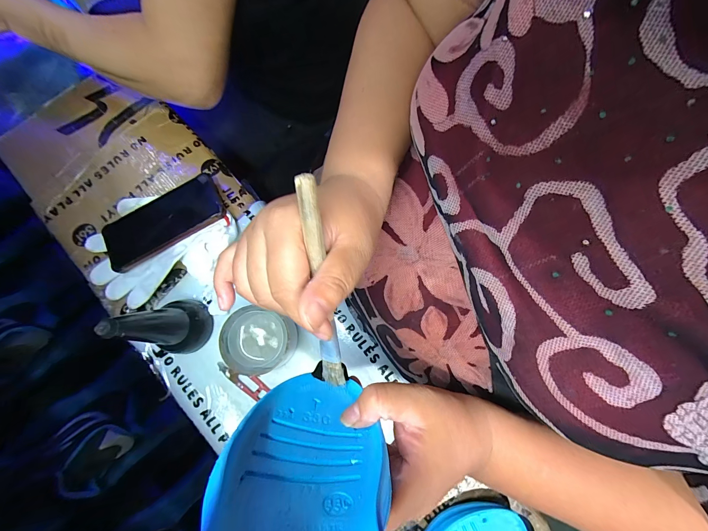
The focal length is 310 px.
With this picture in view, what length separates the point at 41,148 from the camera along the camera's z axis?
485mm

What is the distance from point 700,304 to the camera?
0.12 meters

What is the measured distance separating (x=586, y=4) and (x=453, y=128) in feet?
0.24

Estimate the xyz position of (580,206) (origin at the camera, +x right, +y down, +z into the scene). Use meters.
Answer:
(0.106, -0.028, 0.144)

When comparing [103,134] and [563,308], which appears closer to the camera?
[563,308]

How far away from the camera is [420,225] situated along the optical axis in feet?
0.84

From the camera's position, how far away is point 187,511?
17.06 inches

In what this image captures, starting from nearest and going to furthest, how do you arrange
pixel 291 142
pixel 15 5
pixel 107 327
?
1. pixel 107 327
2. pixel 15 5
3. pixel 291 142

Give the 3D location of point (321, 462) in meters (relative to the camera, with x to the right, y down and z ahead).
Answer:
(-0.018, 0.109, 0.171)

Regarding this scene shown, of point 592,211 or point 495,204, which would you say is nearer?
point 592,211

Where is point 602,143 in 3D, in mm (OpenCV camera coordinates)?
(113, -56, 141)

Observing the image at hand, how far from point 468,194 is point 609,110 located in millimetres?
72

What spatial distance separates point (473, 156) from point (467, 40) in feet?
0.23

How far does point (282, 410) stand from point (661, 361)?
0.20 meters

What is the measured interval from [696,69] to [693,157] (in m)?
0.04

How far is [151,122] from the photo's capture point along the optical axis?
0.48 metres

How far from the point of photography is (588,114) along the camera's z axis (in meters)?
0.14

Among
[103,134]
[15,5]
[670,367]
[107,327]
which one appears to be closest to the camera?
[670,367]

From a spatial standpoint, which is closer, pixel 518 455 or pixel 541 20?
pixel 541 20

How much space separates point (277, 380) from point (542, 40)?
412 mm

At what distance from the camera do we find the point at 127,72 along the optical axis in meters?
0.38

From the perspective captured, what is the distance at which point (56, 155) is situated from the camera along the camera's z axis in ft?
1.59

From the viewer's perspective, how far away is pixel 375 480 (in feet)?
0.48
